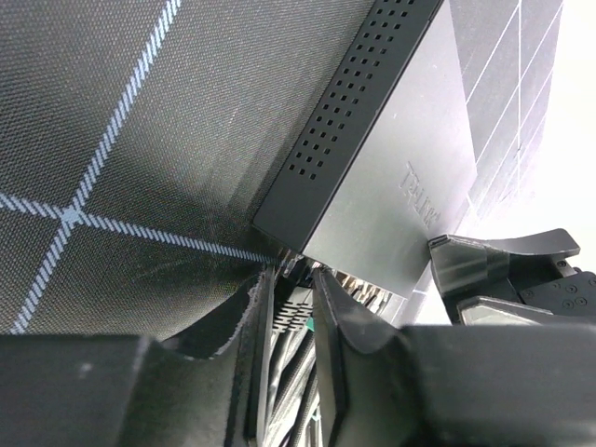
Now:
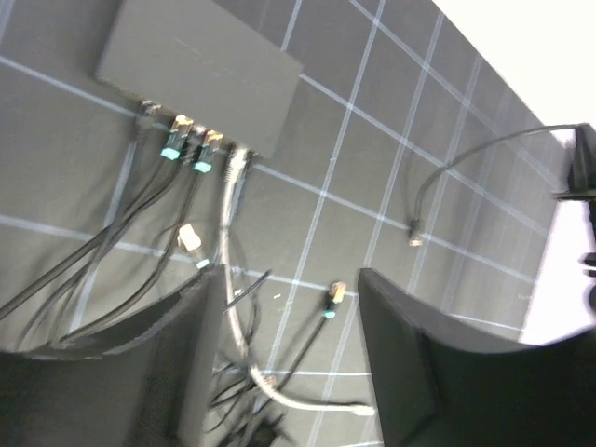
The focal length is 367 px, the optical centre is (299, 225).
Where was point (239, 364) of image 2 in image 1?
out of view
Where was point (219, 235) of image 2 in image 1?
[317, 376]
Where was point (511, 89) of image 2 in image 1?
[542, 143]
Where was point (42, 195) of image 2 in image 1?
out of view
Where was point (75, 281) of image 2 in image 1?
out of view
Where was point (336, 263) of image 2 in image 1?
hidden
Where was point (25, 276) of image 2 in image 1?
out of view
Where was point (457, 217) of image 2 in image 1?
hidden
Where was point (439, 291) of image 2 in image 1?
hidden
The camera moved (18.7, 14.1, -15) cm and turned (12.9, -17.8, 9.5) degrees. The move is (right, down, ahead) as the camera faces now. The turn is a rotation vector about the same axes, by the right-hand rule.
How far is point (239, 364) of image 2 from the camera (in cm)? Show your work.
In image 1: out of view, so can't triangulate
Depth by eye ~ 39.6 cm
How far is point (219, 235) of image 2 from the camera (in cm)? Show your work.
In image 1: (317, 376)
Lens distortion: small
Corrected for the turn = (317, 376) rotated by (-12.9, 17.8, -9.5) degrees = (488, 486)
Parallax in x = 488 - 219 = 269 px
Pixels from centre = 488 - 299 = 189 px
Depth = (focal length * move right - pixels from centre * move ahead) / parallax = (367 * 18.7 - 189 * (-15)) / 269 = (6862.9 - (-2835)) / 269 = 9697.9 / 269 = 36.1 cm
